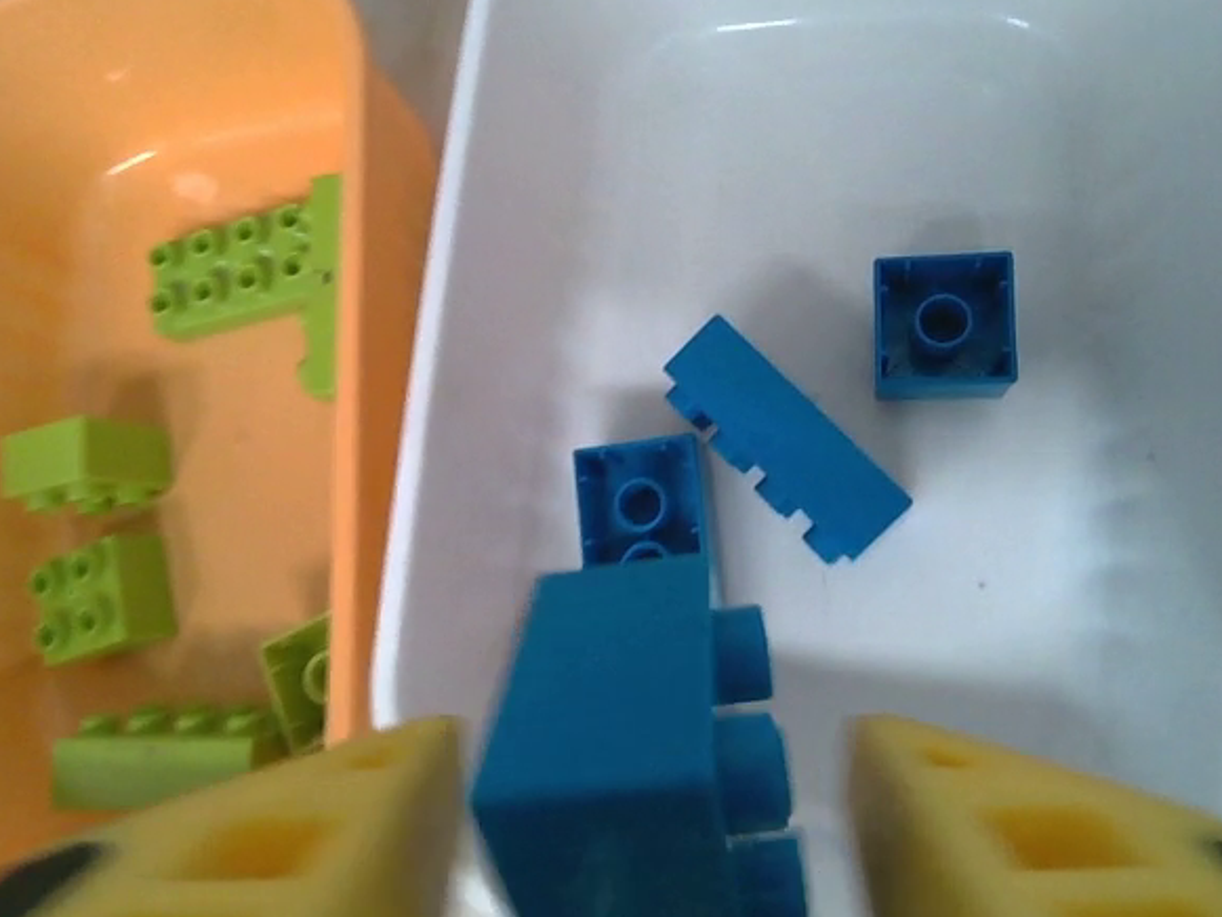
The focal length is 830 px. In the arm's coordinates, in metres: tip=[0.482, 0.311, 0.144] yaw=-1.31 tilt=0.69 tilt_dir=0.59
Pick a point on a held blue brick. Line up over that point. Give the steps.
Held blue brick: at (608, 751)
Spot straight below the gripper: (655, 756)
Gap right in the image ≈ -0.001 m
Gap up in the image ≈ 0.003 m
Image right, in the arm's axes = (cos(yaw), sin(yaw)) = (cos(-1.31), sin(-1.31)) = (0.258, -0.966)
Image up, in the arm's axes = (-sin(yaw), cos(yaw)) = (0.966, 0.258)
Move = gap right × image right + gap up × image up = -0.001 × (0.258, -0.966) + 0.003 × (0.966, 0.258) = (0.003, 0.002) m
Target = tip + move = (0.482, 0.311) + (0.003, 0.002) = (0.485, 0.313) m
Length of the move = √(0.003² + 0.002²) = 0.004 m
Lined up to begin with (within 0.02 m)? 0.004 < 0.02, so yes
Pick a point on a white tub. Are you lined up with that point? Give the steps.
White tub: at (1155, 184)
Spot straight below the gripper: (655, 756)
Gap right in the image ≈ 0.091 m
Gap up in the image ≈ 0.107 m
Image right, in the arm's axes = (cos(yaw), sin(yaw)) = (cos(-1.31), sin(-1.31)) = (0.258, -0.966)
Image up, in the arm's axes = (-sin(yaw), cos(yaw)) = (0.966, 0.258)
Move = gap right × image right + gap up × image up = 0.091 × (0.258, -0.966) + 0.107 × (0.966, 0.258) = (0.127, -0.060) m
Target = tip + move = (0.482, 0.311) + (0.127, -0.060) = (0.609, 0.251) m
Length of the move = √(0.127² + (-0.060)²) = 0.140 m
Lined up (within 0.02 m)? 0.140 ≥ 0.02, so no
